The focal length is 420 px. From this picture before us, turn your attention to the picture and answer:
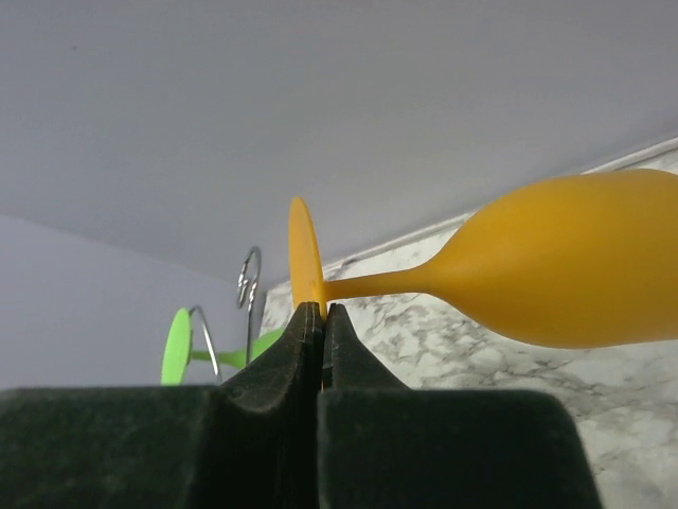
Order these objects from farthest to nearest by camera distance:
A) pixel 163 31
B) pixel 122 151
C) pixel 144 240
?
pixel 144 240
pixel 122 151
pixel 163 31

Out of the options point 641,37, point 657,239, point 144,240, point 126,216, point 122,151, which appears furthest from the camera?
point 144,240

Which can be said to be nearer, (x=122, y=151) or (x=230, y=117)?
(x=230, y=117)

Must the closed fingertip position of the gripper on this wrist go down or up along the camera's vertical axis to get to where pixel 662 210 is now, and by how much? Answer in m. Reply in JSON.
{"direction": "up", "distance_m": 0.036}

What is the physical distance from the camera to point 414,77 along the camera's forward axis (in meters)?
0.400

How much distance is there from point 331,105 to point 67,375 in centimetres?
72.0

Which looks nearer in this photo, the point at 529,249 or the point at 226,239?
the point at 529,249

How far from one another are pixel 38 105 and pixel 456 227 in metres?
0.558

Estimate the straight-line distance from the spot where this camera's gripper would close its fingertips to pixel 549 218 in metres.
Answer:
0.091

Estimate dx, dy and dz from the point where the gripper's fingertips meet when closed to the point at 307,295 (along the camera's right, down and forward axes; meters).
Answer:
(-0.008, -0.004, 0.018)

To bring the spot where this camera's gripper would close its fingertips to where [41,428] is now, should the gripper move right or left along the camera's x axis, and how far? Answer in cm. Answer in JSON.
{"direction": "left", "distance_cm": 1.7}

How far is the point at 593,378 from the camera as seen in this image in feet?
1.310

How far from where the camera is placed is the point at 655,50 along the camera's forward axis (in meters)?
0.346

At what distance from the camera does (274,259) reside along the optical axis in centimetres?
87.2

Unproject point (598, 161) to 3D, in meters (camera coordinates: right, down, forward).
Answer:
(0.291, -0.109, 0.468)

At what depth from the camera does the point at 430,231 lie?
649mm

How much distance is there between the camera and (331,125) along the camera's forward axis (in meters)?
0.474

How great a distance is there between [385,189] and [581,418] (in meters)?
0.359

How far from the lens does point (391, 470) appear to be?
0.030m

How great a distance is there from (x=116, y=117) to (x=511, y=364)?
0.547 m

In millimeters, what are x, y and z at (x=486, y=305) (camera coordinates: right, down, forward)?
(57, 19, 165)

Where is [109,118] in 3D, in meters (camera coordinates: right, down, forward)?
(-0.281, -0.168, 0.496)

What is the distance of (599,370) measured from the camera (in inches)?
15.67

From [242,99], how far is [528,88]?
0.959 ft

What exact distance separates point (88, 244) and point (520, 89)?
84.5 cm

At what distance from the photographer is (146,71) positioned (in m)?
0.421

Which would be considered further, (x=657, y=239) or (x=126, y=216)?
(x=126, y=216)
